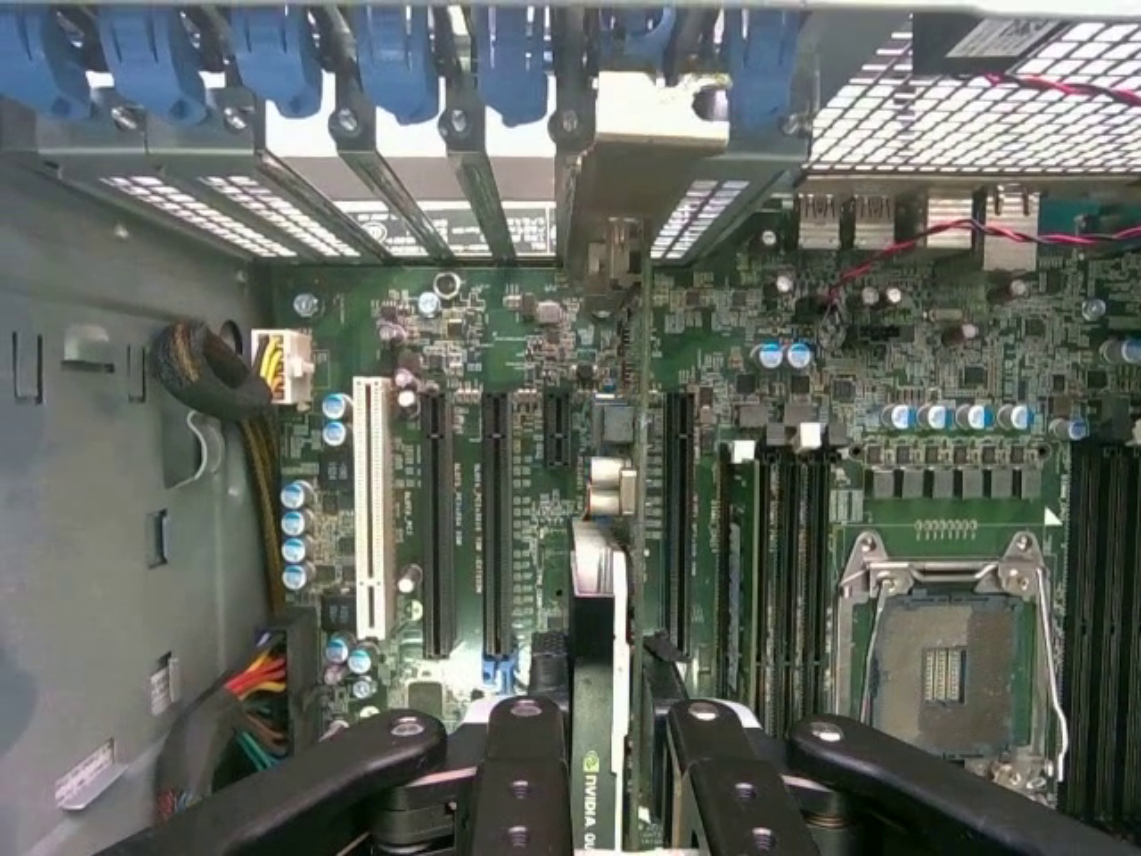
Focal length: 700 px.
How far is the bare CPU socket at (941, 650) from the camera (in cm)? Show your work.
Real span ≈ 7.8 cm
Edges: (835, 649), (1052, 652)
Span in the image = √((1052 - 835)² + (652 - 649)²) = 217 px
Distance = focal length × real span / span in the image = 700 × 7.8 / 217 = 25.2 cm
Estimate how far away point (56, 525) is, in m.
0.14
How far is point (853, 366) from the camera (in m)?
0.24
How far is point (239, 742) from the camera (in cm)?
20.2
